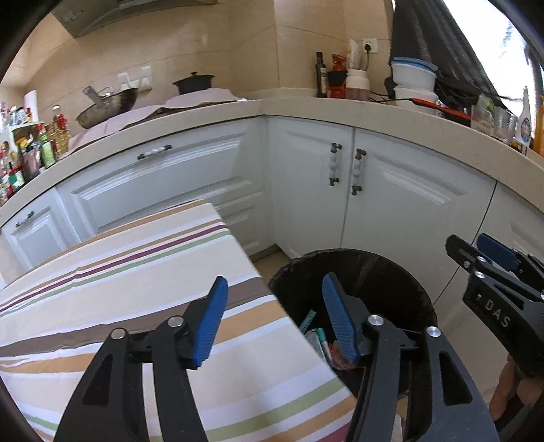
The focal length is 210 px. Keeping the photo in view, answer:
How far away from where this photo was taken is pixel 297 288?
35.6 centimetres

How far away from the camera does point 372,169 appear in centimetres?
43.1

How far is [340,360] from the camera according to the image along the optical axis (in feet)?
1.085

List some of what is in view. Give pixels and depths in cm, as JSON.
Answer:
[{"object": "striped cloth", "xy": [118, 272], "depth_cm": 24.0}]

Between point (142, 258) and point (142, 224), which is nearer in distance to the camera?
point (142, 258)

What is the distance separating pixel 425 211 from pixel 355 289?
0.717 feet

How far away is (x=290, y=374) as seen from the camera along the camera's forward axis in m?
0.139

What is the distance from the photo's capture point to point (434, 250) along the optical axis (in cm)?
35.3

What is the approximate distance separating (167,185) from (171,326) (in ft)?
2.234

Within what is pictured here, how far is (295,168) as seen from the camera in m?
0.687

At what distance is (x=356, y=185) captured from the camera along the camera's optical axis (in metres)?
0.472

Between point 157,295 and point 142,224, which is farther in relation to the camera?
point 142,224

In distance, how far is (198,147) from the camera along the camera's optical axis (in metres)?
0.636

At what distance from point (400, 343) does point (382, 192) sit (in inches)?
17.37

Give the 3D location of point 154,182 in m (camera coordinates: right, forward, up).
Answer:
(-0.403, 0.605, 0.155)

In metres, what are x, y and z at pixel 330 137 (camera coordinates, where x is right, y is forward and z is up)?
(0.146, 0.501, 0.241)

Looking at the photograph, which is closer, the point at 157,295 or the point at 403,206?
the point at 157,295

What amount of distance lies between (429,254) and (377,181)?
0.207 metres
